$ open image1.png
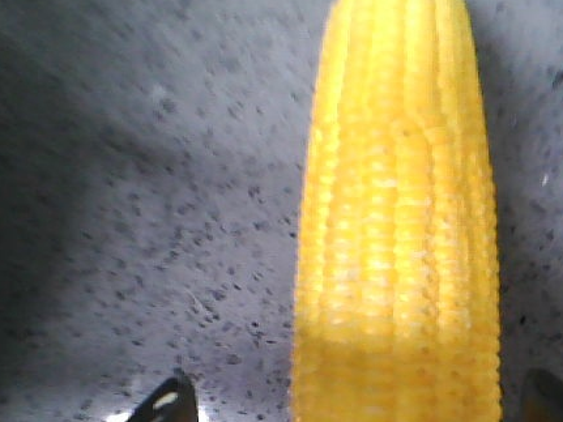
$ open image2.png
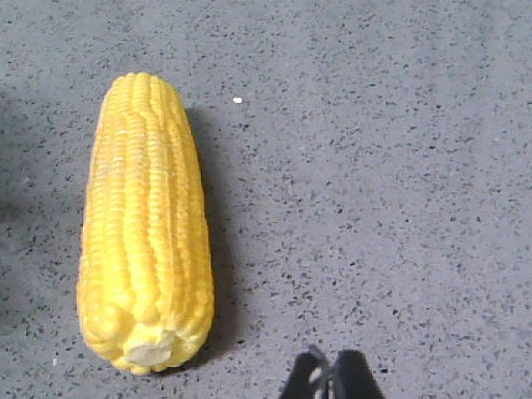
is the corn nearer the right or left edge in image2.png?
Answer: left
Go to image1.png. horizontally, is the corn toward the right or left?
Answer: right
